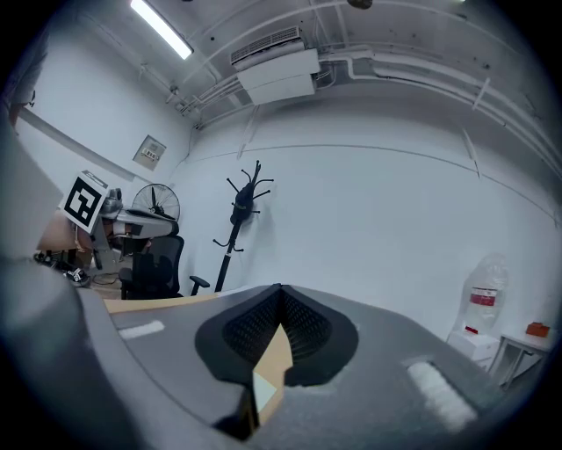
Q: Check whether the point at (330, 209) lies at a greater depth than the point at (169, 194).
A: No
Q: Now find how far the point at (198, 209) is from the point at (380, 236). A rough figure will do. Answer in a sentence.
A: The distance of the point at (380, 236) from the point at (198, 209) is about 188 cm.
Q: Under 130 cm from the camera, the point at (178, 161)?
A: No
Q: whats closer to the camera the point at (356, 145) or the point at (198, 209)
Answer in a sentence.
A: From the camera's viewpoint, the closer of the point at (356, 145) and the point at (198, 209) is the point at (356, 145).
